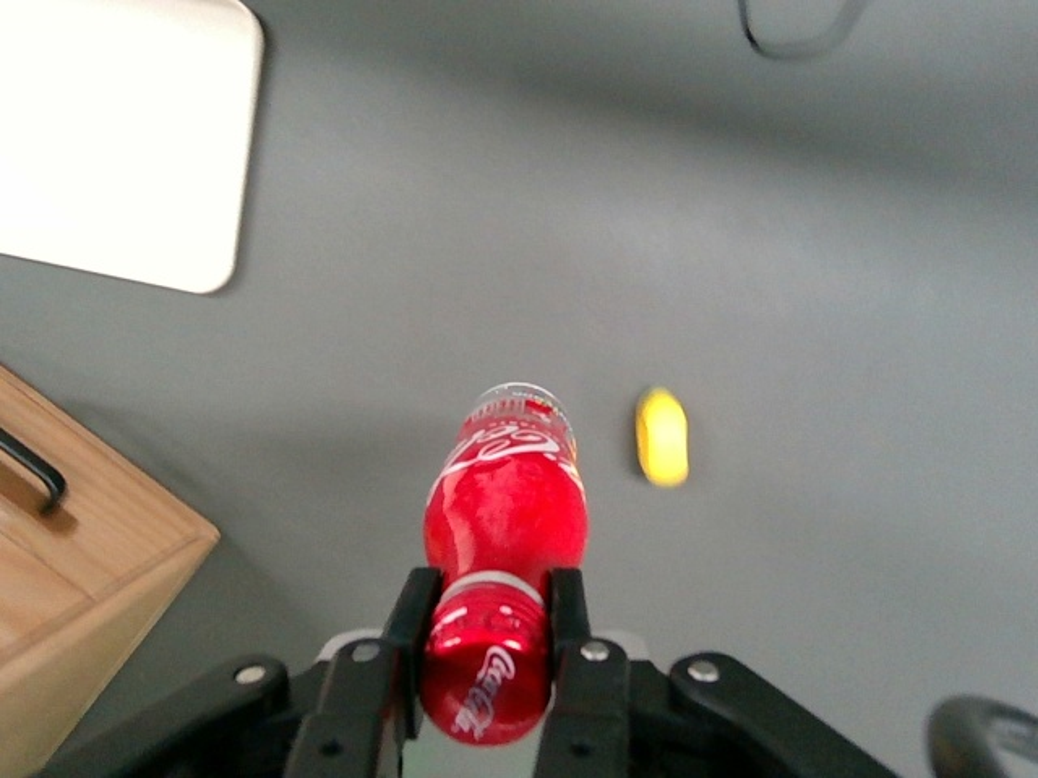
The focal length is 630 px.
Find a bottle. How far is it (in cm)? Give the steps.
Pixel: (506, 511)
Edges: (428, 562), (575, 565)
Span in pixels = sqrt((575 - 428)**2 + (565 - 562)**2) = 147 px
Actual span ~ 3.8 cm
Distance from the camera = focal length * actual span / span in pixels = 630 * 3.8 / 147 = 16.3 cm
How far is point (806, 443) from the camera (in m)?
0.62
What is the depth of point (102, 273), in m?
0.60
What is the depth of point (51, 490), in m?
0.50
